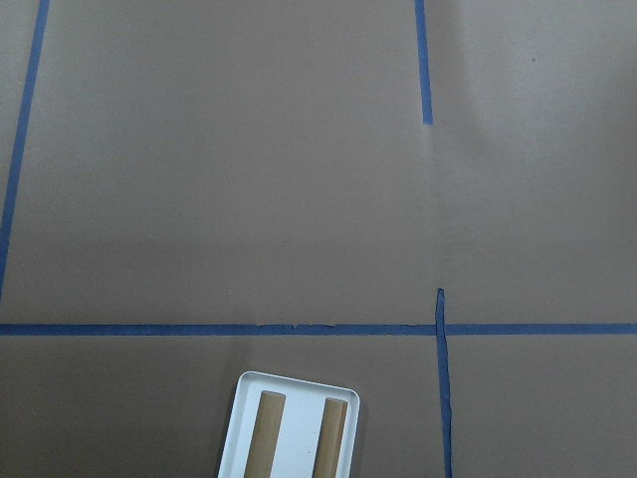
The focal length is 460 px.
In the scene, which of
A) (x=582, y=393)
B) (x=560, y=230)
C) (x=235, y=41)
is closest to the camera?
(x=582, y=393)

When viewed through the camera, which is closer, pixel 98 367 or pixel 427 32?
pixel 98 367

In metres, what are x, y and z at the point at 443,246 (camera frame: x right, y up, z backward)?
(0.119, -0.005, -0.444)

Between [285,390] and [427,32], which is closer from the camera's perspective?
[285,390]

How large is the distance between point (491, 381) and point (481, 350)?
2.9cm

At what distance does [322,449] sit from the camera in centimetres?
39.5

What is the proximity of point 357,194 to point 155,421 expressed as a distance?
0.273 m

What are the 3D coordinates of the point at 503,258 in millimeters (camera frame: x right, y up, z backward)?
(176, -16, -443)

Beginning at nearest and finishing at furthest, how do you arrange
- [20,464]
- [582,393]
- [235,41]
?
[20,464], [582,393], [235,41]

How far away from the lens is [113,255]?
0.428 m

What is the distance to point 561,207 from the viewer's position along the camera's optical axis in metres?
0.458

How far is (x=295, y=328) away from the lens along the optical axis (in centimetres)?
41.9

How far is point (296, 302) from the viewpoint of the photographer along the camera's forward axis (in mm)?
425

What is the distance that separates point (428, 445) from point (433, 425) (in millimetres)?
17

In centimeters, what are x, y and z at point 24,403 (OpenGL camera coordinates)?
(-25.2, -13.9, -39.4)

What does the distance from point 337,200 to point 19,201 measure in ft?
0.989

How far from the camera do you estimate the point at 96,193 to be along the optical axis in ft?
1.447

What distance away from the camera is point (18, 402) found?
0.394m

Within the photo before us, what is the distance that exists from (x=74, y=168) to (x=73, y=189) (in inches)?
0.84

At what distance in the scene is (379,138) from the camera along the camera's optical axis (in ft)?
1.535

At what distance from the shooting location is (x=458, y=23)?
506 millimetres

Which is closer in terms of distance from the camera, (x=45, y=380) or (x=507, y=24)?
(x=45, y=380)

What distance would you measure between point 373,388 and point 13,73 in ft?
1.550
